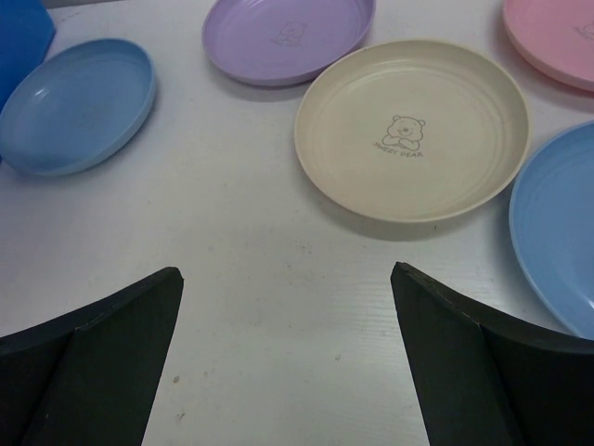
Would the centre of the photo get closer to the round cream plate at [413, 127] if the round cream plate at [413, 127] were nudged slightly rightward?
no

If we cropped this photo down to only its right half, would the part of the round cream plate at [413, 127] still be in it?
yes

